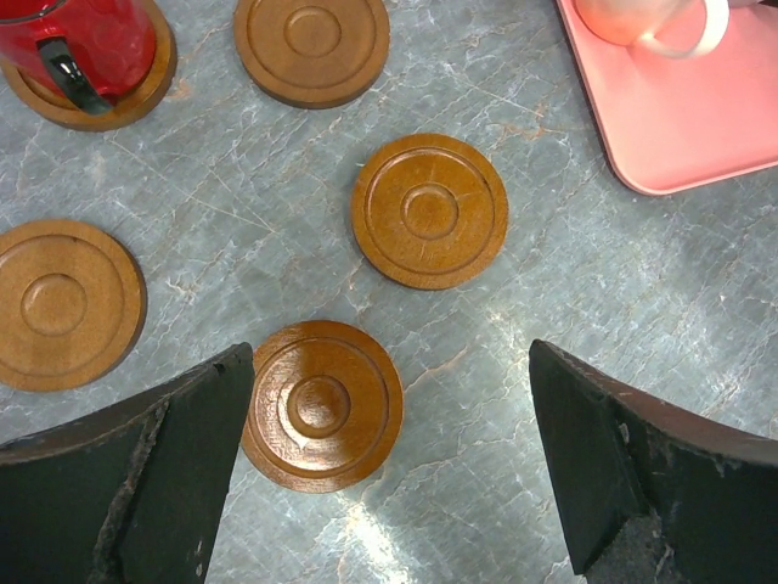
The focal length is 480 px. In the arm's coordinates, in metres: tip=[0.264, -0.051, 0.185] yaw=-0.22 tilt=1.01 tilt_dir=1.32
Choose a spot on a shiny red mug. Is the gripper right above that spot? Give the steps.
Shiny red mug: at (88, 49)
Spot straight below the gripper: (379, 358)
Error right in the picture ≈ -0.166 m
Error up in the picture ≈ 0.172 m
Picture right, in the arm's axes = (cos(yaw), sin(yaw)) = (cos(-0.22), sin(-0.22)) = (0.976, -0.218)
Picture up, in the arm's axes = (-sin(yaw), cos(yaw)) = (0.218, 0.976)
Move = error right · picture right + error up · picture up = -0.166 · (0.976, -0.218) + 0.172 · (0.218, 0.976) = (-0.125, 0.204) m
Target = tip + move = (0.264, -0.051) + (-0.125, 0.204) = (0.139, 0.153) m
Distance to move = √((-0.125)² + 0.204²) = 0.239 m
Lined up (within 0.02 m)? 0.239 ≥ 0.02, so no
